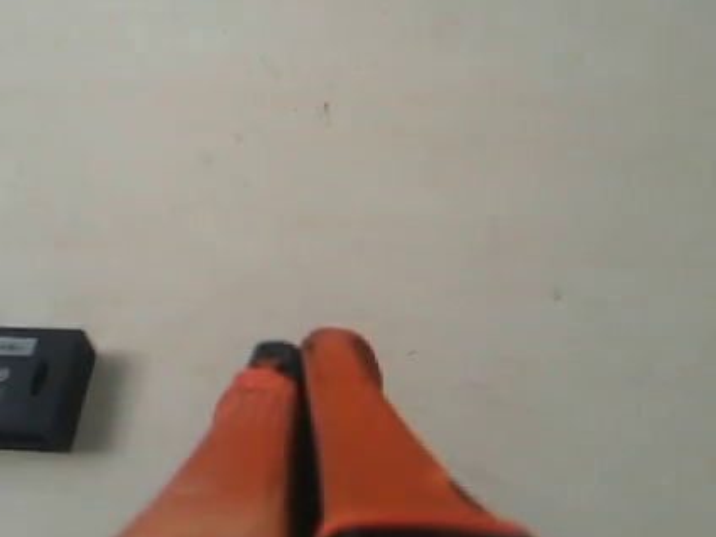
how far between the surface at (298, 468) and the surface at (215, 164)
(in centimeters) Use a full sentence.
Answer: The distance separating the surface at (298, 468) and the surface at (215, 164) is roughly 41.4 centimeters.
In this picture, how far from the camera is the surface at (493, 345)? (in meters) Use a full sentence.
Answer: From where the picture was taken, the surface at (493, 345) is about 0.416 meters away.
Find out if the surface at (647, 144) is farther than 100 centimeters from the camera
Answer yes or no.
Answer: No
